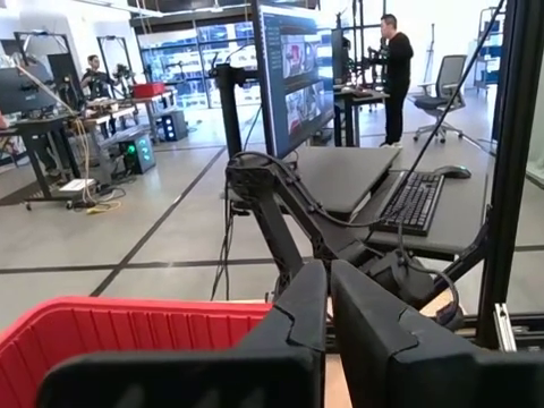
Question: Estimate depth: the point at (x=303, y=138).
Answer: 1.27 meters

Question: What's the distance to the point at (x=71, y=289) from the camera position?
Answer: 2.61 meters

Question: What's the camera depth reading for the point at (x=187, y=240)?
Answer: 3.08 meters

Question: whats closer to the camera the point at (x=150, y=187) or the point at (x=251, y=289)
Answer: The point at (x=251, y=289)

